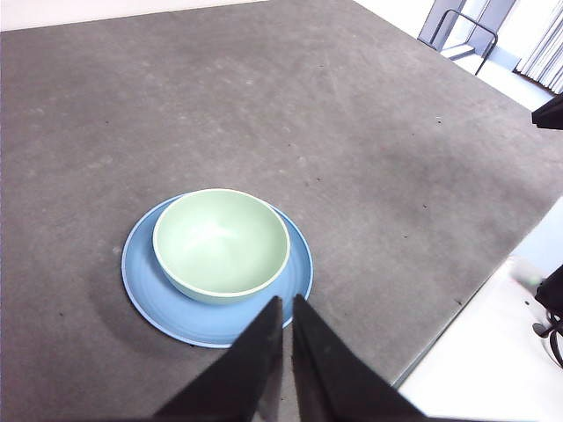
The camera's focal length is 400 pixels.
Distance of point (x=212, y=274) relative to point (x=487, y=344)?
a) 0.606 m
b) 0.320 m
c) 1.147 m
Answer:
b
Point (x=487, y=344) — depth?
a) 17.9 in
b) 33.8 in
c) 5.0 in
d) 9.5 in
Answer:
a
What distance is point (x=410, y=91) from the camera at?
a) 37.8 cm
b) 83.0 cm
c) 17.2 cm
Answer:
b
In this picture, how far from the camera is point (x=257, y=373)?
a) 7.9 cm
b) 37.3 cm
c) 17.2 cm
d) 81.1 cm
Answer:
a
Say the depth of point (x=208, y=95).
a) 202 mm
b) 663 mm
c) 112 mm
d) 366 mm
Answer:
b
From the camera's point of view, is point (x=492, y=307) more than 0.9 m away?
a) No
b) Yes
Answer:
a
